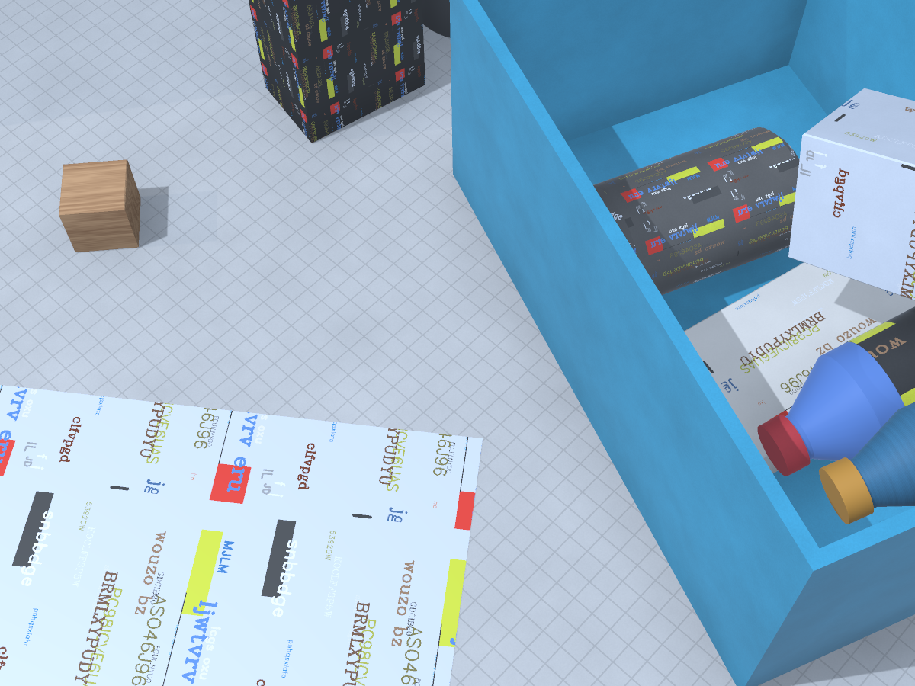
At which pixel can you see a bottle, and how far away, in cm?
(845, 398), 66.3 cm

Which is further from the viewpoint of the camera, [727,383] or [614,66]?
[614,66]

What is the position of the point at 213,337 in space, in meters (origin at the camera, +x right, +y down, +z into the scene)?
(-0.150, -0.004, 0.799)

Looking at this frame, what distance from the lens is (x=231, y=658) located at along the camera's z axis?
0.692 meters

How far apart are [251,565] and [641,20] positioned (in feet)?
1.326

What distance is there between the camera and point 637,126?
0.881 metres

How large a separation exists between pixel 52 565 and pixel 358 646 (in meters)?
0.178

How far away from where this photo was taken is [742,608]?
0.632m

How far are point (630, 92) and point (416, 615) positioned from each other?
14.79 inches

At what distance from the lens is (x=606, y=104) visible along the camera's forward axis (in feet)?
2.819

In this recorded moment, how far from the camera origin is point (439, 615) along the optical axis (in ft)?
2.309

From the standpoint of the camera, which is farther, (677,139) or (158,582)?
(677,139)

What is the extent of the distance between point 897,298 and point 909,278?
11.0 cm

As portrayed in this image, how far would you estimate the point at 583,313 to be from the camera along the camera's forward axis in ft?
2.311

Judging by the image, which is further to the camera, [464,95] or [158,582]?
[464,95]

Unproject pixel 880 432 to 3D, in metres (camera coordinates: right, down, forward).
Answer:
(0.207, 0.044, 0.636)

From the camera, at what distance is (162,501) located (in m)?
0.741

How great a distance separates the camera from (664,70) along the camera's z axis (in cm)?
85.6
